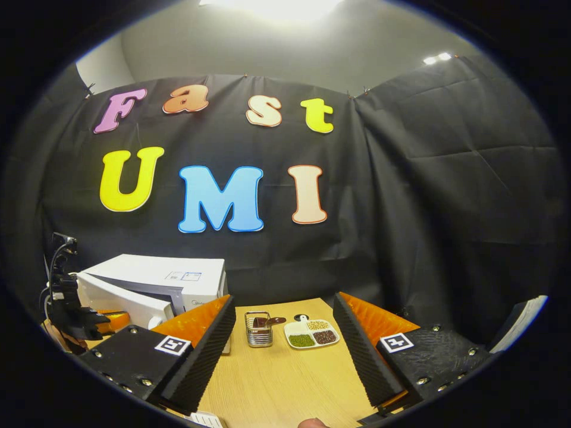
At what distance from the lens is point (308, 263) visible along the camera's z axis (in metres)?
0.82

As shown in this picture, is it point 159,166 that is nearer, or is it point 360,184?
point 159,166

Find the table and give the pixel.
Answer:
[282, 380]

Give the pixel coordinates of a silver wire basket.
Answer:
(258, 330)

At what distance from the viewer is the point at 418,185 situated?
663 mm

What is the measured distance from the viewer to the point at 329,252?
0.85m

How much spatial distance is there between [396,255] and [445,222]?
0.29m

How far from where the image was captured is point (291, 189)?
0.83m

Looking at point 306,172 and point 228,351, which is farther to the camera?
point 306,172

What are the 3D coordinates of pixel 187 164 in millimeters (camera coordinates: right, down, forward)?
(-404, -233, 692)

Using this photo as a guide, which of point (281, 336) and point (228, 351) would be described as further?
point (281, 336)

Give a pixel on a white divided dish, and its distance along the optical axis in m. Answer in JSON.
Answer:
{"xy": [310, 334], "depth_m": 0.438}

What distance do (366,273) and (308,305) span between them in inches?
13.59

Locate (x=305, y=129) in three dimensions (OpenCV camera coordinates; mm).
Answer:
(103, -493, 885)

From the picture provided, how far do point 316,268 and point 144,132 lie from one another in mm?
1074

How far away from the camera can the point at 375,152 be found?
0.87m

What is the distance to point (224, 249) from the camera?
0.72 m

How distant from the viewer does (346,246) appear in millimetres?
868

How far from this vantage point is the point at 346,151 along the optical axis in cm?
93.4

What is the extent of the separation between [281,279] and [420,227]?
0.66 meters
